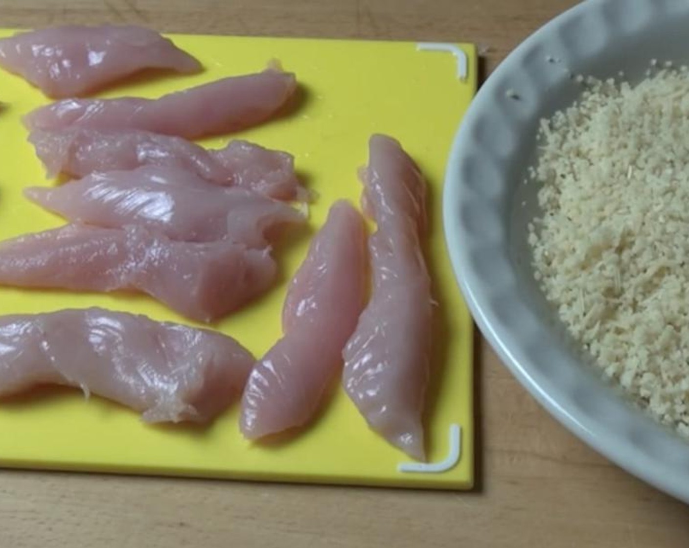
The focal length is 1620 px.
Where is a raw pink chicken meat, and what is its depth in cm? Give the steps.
Position in the image: (392, 303)
Opposite edges: (395, 141), (395, 444)
Span in pixels = 444 − 141 = 303 px
Real span ≈ 13.6 cm
Distance = focal length × real span ÷ span in pixels = 1620 × 13.6 ÷ 303 = 72.7 cm
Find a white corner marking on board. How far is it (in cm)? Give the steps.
Position in the image: (442, 463)
Opposite edges: (400, 471), (461, 442)
Span in pixels = √((461 − 400)² + (471 − 442)²) = 68 px
Real span ≈ 3.0 cm
Distance = focal length × real span ÷ span in pixels = 1620 × 3.0 ÷ 68 = 71.5 cm
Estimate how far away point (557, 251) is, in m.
0.72
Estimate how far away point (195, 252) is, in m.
0.74
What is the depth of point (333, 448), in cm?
70.9
